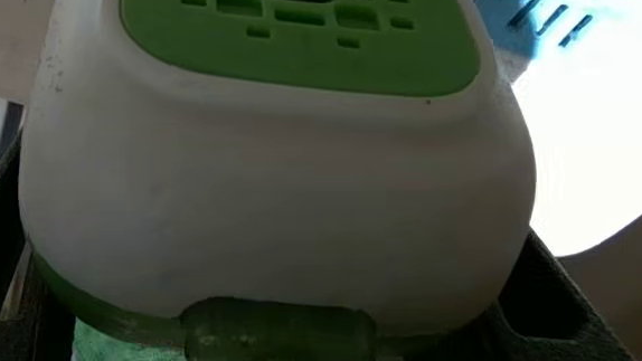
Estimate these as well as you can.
The spot at (236,159) closer than 35 millimeters to the lens? (Y/N)
N
The spot at (578,144) closer than 400 millimeters to the lens? (Y/N)
Y
The spot at (623,301) closer than 1000 millimeters to the lens? (Y/N)
N
The spot at (602,272) closer than 770 millimeters to the lens? (Y/N)
N
The spot at (546,11) closer than 70 millimeters to the lens? (Y/N)
N
how far is the spot at (578,144) from the spot at (623,301) in real life
1191 millimeters
